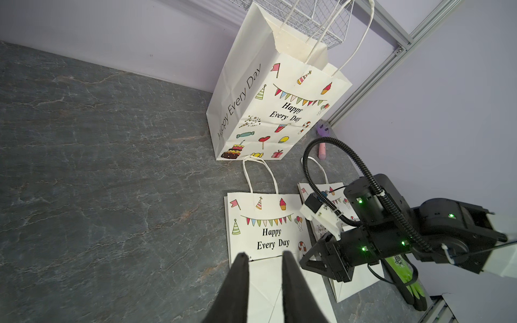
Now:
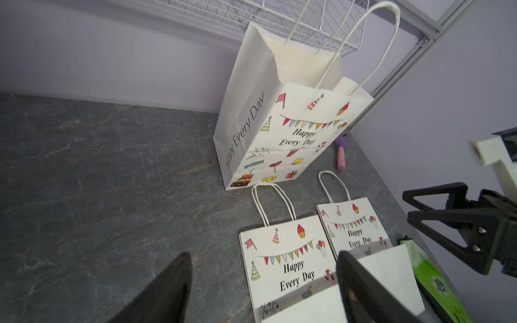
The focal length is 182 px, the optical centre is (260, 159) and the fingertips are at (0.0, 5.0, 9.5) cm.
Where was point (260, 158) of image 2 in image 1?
[251, 129]
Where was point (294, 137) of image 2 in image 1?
[283, 111]
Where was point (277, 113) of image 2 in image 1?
[271, 81]
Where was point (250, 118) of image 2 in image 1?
[246, 88]
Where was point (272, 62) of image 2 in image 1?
[271, 36]
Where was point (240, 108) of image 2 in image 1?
[237, 80]
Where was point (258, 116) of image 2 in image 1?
[254, 84]
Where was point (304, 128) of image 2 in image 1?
[292, 102]
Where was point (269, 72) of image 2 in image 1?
[267, 45]
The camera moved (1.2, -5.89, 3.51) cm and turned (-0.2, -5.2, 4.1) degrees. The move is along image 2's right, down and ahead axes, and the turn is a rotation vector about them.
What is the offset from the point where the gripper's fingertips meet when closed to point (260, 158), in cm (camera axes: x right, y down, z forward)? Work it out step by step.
Match in image 1: (251, 129)
Lens distortion: small
Corrected for the turn = (251, 129) rotated by (0.2, 5.2, -4.1) degrees = (265, 129)
Shift in y = 129 - 158 = -29 px
Pixels from centre = 129 - 159 = -30 px
Depth = (focal length × move down - pixels from centre × move ahead) / shift = (182 × (-5.89) - (-30) × 3.51) / (-29) = (-1071.98 - (-105.3)) / (-29) = -966.68 / (-29) = 33.3 cm
Right of the camera = (x - centre x) × depth / focal length = (260 - 260) × 33.3 / 182 = 0.0 cm
Down from the camera = (y - centre y) × depth / focal length = (158 - 159) × 33.3 / 182 = -0.2 cm
From the fingertips = (right, down, depth) - fingertips = (0.0, -0.2, 33.3) - (0.0, 5.0, 9.5) = (0.0, -5.2, 23.8) cm
Would the fingertips close on that exact spot? no
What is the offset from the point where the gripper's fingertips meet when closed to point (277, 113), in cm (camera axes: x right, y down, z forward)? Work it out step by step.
Match in image 1: (271, 81)
Lens distortion: small, but non-square pixels can throw off triangulation
Estimated depth ≈ 25.0 cm
Right of the camera ≈ 2.2 cm
Down from the camera ≈ -6.0 cm
From the fingertips = (right, down, depth) - fingertips = (2.2, -6.0, 25.0) - (0.0, 5.0, 9.5) = (2.2, -11.0, 15.5) cm
Would the fingertips close on that exact spot? no
